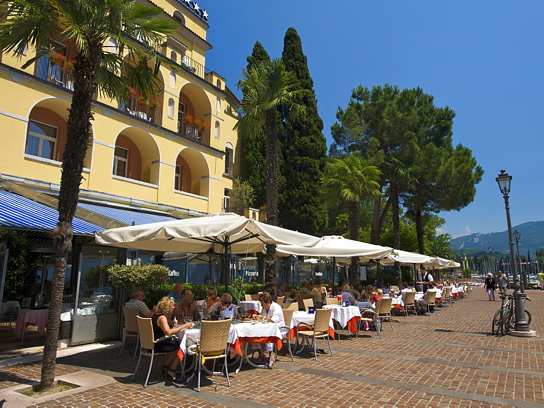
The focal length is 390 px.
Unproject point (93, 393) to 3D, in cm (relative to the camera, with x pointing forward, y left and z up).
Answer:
(535, 243, -259)

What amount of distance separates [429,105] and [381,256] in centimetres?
2019

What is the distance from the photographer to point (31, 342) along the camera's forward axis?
9.24 metres

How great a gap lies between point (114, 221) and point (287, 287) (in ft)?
29.0

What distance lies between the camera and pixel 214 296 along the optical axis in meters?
8.48

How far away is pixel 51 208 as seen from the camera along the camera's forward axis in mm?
11080

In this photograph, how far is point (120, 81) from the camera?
8088 millimetres

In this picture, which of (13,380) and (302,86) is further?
(302,86)

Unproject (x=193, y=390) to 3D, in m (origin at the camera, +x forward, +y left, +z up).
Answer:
(5.49, 1.10, -2.64)

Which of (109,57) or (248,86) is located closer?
(109,57)

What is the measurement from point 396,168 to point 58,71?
18777mm

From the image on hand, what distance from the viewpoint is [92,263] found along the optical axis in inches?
390

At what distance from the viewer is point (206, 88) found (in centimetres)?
2158

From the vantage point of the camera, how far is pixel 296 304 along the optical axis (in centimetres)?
866

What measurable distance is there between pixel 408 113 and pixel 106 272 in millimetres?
22290

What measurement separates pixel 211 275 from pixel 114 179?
589 centimetres

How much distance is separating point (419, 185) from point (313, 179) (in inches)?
308

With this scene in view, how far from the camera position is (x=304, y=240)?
27.0ft

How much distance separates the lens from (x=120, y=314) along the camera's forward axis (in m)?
9.66

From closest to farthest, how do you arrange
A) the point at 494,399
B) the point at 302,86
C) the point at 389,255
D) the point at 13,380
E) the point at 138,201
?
1. the point at 494,399
2. the point at 13,380
3. the point at 389,255
4. the point at 138,201
5. the point at 302,86

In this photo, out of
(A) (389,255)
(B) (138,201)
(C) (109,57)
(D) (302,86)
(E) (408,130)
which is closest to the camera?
(C) (109,57)

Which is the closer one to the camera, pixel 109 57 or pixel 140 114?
pixel 109 57

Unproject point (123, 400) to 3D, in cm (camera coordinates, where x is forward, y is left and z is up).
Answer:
(506, 192, -254)
